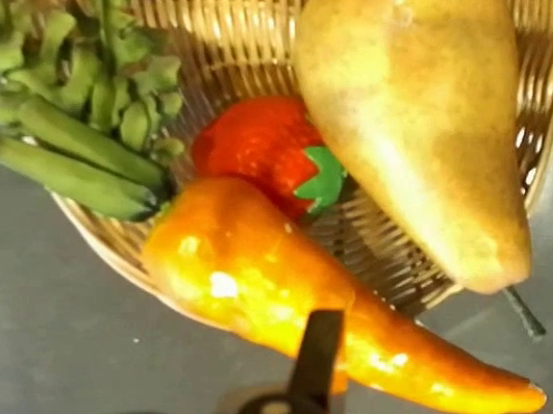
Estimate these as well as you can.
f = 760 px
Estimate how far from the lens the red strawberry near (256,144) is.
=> That's 238 mm.
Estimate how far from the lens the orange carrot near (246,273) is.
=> That's 211 mm.
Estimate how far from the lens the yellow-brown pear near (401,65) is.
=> That's 194 mm.
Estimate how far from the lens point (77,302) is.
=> That's 327 mm.
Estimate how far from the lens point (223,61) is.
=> That's 268 mm.
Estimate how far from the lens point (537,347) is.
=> That's 325 mm.
